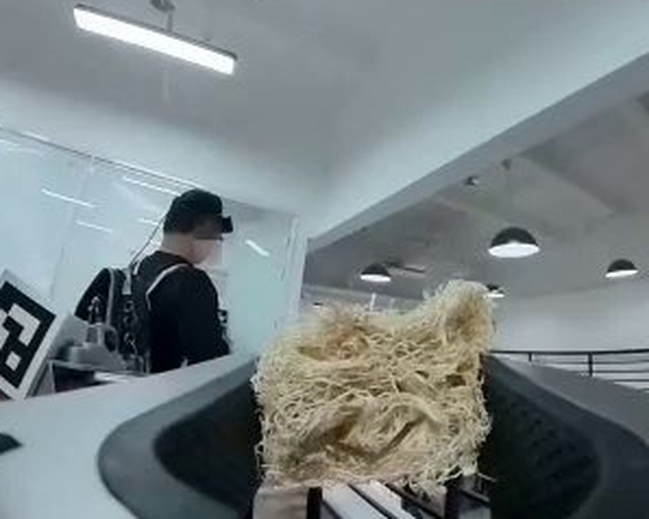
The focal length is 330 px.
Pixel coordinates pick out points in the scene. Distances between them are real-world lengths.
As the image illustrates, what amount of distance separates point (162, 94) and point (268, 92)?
1.147 meters

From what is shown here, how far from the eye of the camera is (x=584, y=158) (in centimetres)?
344.7

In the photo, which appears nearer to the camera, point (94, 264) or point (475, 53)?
point (475, 53)

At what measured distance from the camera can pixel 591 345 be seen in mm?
5456

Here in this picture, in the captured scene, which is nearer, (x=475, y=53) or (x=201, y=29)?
(x=475, y=53)

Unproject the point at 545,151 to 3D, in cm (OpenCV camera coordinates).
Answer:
(287.6, -135.1, 354.0)

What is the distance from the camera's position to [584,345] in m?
5.597

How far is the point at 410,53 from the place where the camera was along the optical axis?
2290mm

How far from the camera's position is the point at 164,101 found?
308.9 centimetres

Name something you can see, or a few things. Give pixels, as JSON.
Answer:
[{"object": "scrubber", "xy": [371, 393]}]

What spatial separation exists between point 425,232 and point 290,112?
3.886 m

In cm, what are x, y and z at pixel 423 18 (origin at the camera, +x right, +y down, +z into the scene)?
(75.2, -192.9, 212.9)

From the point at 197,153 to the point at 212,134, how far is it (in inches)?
10.80

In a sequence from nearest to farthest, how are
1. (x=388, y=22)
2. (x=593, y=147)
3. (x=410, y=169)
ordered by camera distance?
1. (x=410, y=169)
2. (x=388, y=22)
3. (x=593, y=147)

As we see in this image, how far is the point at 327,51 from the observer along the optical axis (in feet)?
9.005

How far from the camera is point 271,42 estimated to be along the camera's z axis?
2.714 metres

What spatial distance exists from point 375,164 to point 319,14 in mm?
1452

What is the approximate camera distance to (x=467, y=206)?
17.145ft
